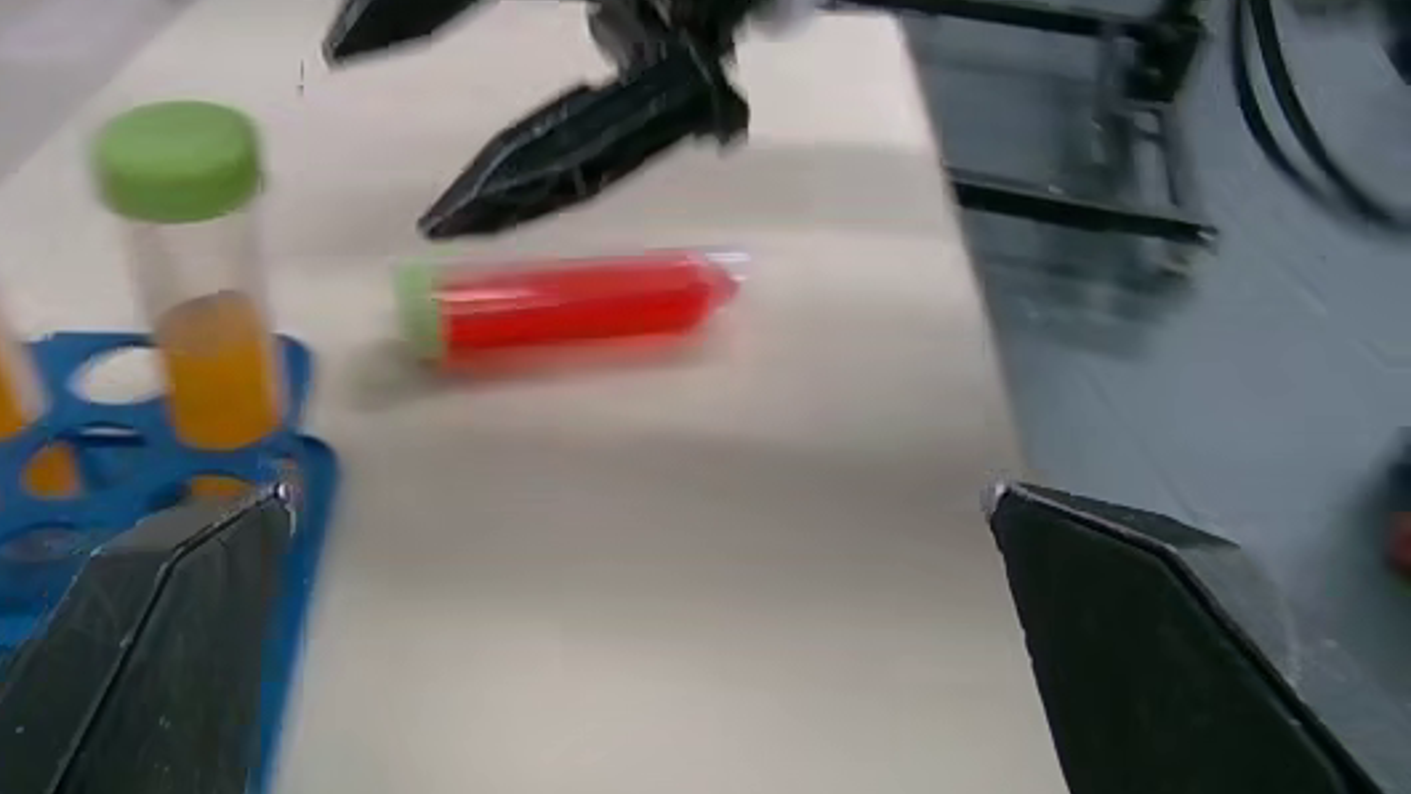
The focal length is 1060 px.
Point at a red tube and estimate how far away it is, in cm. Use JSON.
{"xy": [467, 310], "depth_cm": 33.2}
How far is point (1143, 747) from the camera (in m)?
0.08
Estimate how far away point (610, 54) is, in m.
0.29
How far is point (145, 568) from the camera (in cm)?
7.4
